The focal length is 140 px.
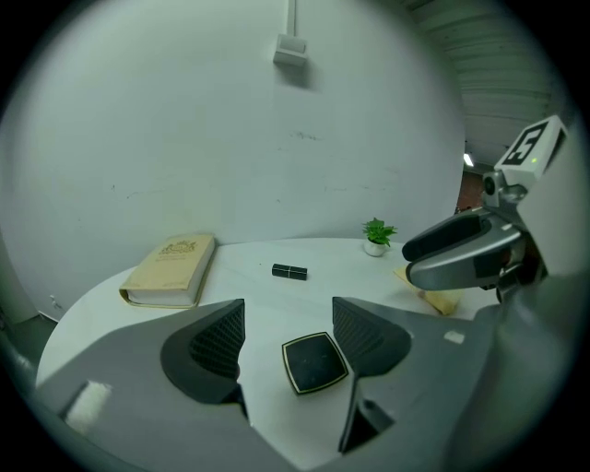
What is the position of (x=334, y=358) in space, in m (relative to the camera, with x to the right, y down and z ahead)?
(0.049, 0.146, 0.127)

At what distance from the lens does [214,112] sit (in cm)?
25.6

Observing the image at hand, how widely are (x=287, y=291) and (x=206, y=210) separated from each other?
0.984ft

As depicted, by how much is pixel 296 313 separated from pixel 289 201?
0.307 meters

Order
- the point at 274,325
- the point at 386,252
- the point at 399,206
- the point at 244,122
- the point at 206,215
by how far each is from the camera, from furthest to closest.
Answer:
the point at 399,206
the point at 386,252
the point at 206,215
the point at 244,122
the point at 274,325

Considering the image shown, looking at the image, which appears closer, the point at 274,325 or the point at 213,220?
the point at 274,325

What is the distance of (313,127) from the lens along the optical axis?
0.347m

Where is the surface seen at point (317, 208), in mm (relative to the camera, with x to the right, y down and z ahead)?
(83, -82, 452)

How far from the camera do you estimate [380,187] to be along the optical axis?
1.665 feet

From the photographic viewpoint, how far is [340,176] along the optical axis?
0.434 m

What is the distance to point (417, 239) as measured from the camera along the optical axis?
130mm

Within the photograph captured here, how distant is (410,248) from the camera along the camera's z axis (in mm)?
137

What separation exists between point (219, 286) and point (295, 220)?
287 mm

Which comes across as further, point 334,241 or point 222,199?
point 334,241

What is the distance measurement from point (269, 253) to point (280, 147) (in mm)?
294

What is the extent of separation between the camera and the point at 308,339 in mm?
150

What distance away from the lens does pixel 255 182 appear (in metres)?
0.363
